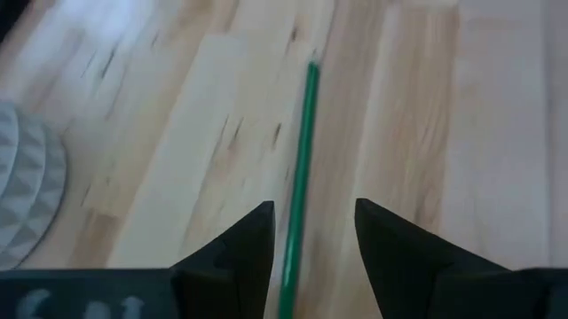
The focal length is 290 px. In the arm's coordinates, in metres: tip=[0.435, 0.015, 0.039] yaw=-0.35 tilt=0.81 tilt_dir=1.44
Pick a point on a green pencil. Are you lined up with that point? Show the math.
Green pencil: at (293, 252)
Spot straight below the gripper: (325, 234)
Offset right in the image ≈ -0.017 m
Offset up in the image ≈ -0.009 m
Image right, in the arm's axes = (cos(yaw), sin(yaw)) = (cos(-0.35), sin(-0.35)) = (0.939, -0.343)
Image up, in the arm's axes = (-sin(yaw), cos(yaw)) = (0.343, 0.939)
Move = offset right * image right + offset up * image up = -0.017 * (0.939, -0.343) + (-0.009) * (0.343, 0.939) = (-0.019, -0.003) m
New position = tip + move = (0.435, 0.015) + (-0.019, -0.003) = (0.416, 0.012) m
Length of the move = sqrt((-0.019)^2 + (-0.003)^2) = 0.019 m
Lined up (within 0.02 m)? 0.019 < 0.02, so yes
